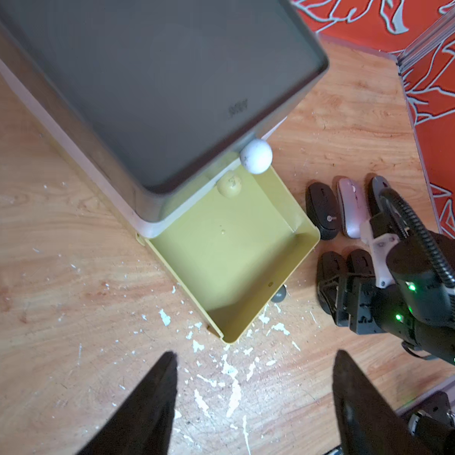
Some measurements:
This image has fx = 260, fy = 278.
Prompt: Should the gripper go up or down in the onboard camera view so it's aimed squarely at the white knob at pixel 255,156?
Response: up

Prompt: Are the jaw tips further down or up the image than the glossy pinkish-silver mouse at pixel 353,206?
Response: down

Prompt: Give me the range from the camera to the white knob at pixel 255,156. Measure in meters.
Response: 0.210

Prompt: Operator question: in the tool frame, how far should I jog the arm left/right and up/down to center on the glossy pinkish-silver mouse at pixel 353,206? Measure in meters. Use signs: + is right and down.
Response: (0.188, 0.109)

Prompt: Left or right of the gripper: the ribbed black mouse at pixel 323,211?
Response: right

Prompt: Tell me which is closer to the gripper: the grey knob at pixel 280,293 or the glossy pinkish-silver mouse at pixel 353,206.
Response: grey knob

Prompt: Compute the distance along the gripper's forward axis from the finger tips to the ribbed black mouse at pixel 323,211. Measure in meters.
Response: 0.347

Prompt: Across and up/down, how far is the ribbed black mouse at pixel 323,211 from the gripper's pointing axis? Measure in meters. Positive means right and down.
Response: (0.122, 0.101)

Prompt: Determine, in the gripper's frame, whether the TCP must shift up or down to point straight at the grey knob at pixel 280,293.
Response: down

